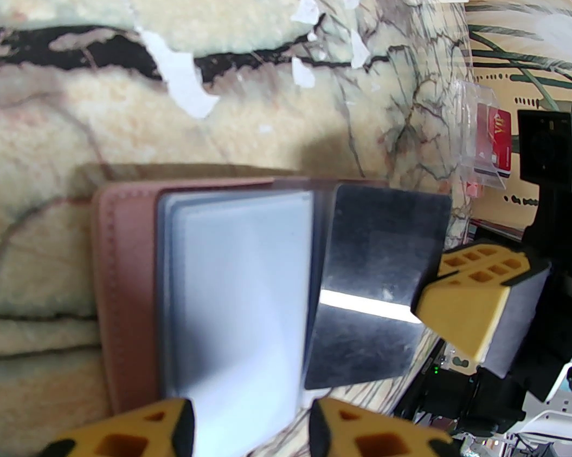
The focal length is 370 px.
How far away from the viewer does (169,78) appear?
0.276 ft

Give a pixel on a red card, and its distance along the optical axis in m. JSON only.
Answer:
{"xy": [498, 130], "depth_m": 0.387}

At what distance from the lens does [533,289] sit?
133 mm

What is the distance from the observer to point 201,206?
8.7 centimetres

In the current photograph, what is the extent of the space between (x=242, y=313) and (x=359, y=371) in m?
0.071

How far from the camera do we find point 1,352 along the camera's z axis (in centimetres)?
5.6

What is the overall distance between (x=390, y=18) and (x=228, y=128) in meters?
0.167

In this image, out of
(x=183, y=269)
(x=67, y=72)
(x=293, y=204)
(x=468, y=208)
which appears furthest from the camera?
(x=468, y=208)

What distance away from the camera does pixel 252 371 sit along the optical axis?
11.4 cm

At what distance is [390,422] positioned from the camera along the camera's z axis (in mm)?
71

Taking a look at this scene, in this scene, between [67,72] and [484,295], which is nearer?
[67,72]

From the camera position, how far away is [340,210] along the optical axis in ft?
0.408

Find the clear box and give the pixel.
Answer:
(470, 102)

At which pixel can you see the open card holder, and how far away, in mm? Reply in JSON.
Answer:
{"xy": [121, 292], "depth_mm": 76}

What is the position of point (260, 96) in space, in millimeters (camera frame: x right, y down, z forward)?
(-8, -43, 112)

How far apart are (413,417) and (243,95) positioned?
1.369 feet

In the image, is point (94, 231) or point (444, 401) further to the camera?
point (444, 401)

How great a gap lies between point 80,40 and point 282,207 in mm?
75

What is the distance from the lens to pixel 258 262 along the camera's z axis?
10.7cm

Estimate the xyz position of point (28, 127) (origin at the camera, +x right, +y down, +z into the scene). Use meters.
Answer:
(-0.052, -0.021, 0.057)
